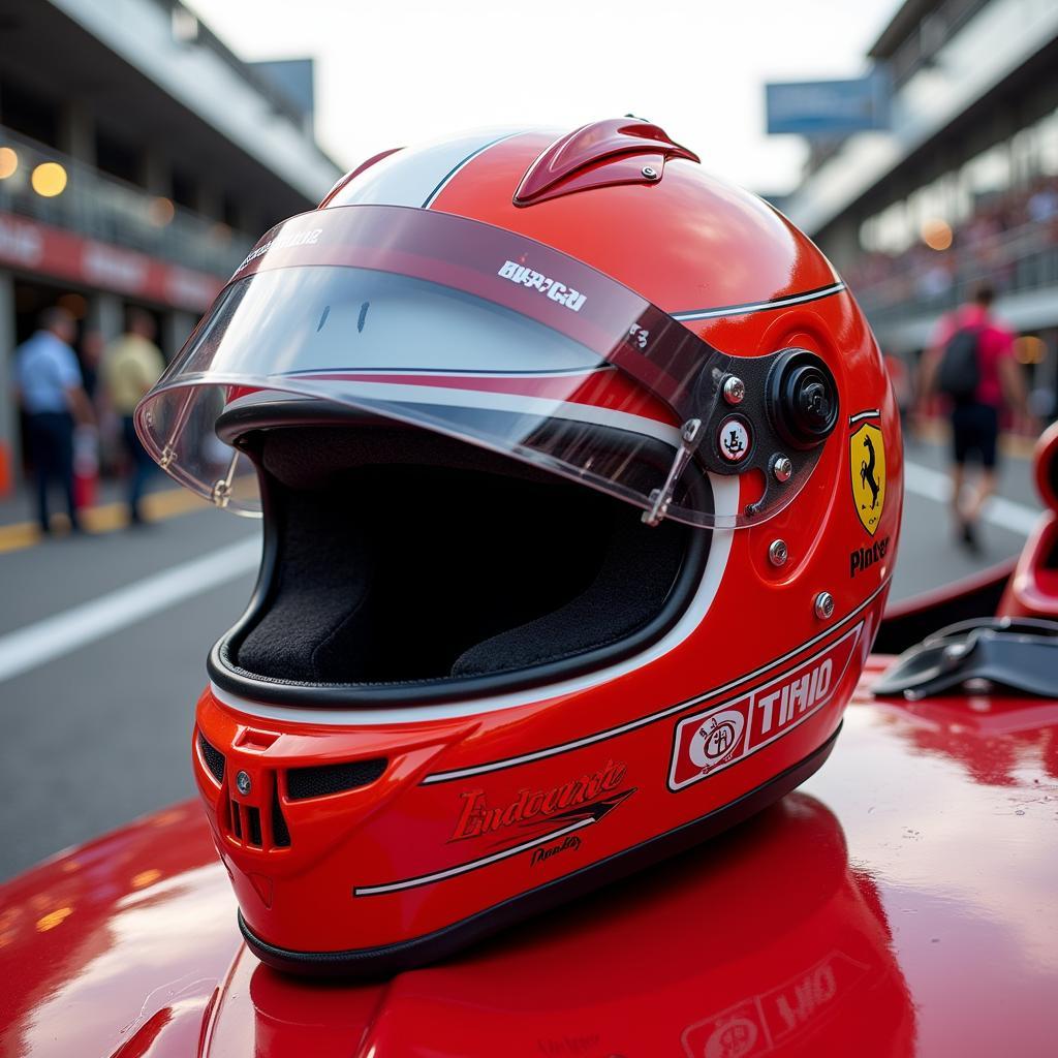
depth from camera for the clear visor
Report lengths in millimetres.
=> 529 mm.
